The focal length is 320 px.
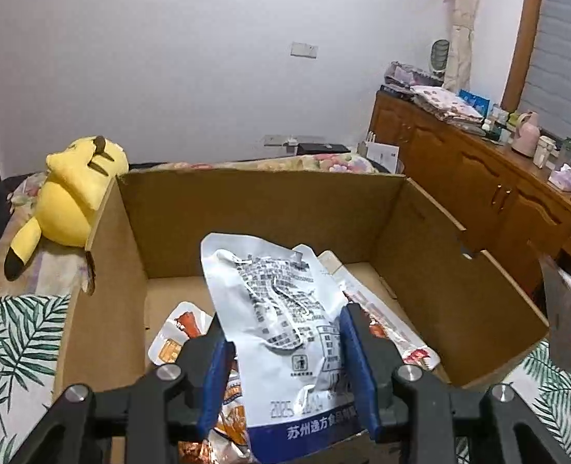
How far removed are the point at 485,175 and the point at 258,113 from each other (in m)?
1.352

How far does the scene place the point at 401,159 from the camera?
1.908 metres

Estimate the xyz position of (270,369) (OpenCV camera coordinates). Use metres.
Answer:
(-0.004, 0.041, 0.089)

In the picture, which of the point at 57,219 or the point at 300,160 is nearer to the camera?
the point at 57,219

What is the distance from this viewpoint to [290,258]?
12.8 centimetres

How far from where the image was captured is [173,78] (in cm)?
156.3

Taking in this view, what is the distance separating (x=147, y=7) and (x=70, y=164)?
1.216 m

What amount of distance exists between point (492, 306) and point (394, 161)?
1.855m

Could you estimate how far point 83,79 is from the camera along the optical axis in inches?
53.52

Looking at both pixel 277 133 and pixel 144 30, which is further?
pixel 277 133

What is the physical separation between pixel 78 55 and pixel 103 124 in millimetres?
455

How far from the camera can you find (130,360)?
0.208 meters

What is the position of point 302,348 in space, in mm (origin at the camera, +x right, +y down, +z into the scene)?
(5, 37, 98)

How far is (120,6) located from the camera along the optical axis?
1196 millimetres

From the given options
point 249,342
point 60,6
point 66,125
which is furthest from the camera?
point 66,125

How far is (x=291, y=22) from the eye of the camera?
61.83 inches

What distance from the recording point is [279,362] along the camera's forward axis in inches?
3.61

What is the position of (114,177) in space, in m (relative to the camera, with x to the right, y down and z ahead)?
(-0.149, -0.047, 0.247)

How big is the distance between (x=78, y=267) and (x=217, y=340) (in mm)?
694

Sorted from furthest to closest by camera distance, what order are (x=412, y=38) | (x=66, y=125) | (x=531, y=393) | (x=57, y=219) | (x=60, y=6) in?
(x=412, y=38) → (x=66, y=125) → (x=60, y=6) → (x=57, y=219) → (x=531, y=393)

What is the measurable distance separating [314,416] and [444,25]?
2.627m

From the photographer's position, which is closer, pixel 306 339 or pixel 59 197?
pixel 306 339

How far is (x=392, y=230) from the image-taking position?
1.185 ft
